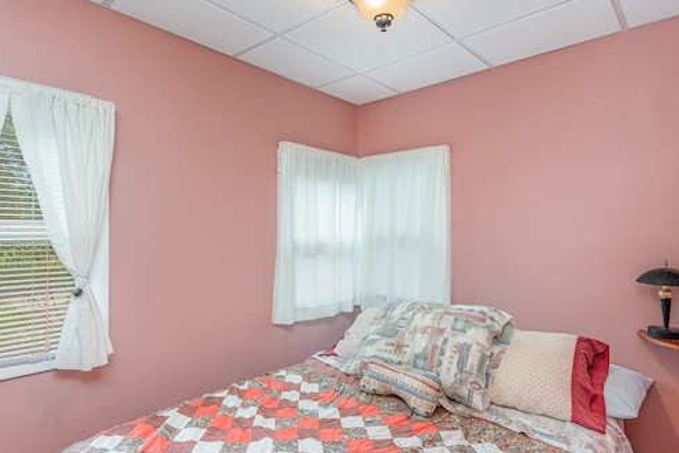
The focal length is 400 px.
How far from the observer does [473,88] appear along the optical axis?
280 centimetres

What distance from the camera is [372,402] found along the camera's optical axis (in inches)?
74.9

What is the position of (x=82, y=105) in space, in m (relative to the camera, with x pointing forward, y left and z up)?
(1.95, 1.22, 0.58)

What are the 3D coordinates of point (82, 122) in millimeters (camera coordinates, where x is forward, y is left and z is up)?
(1946, 1221, 491)

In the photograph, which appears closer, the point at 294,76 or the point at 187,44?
the point at 187,44

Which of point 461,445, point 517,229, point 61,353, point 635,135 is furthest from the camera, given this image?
point 517,229

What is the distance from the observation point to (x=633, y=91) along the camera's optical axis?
2180 millimetres

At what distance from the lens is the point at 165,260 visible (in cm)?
225

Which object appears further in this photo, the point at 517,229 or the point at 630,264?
the point at 517,229

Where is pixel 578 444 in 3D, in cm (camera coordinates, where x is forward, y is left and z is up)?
(150, -91, -83)

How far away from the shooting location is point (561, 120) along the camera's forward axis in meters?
2.42

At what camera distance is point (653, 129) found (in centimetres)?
211

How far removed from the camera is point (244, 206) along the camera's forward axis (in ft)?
8.72

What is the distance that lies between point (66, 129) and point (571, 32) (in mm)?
2637

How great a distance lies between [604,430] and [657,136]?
4.91ft

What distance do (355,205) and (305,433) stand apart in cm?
204

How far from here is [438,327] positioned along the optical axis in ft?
6.86

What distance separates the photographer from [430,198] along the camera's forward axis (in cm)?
295

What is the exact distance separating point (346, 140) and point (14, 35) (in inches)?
85.5

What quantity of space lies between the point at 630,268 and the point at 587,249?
0.74 ft

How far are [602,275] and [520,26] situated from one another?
144 cm

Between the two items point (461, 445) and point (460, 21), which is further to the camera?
point (460, 21)

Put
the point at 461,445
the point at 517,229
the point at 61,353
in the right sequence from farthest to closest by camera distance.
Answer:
the point at 517,229, the point at 61,353, the point at 461,445
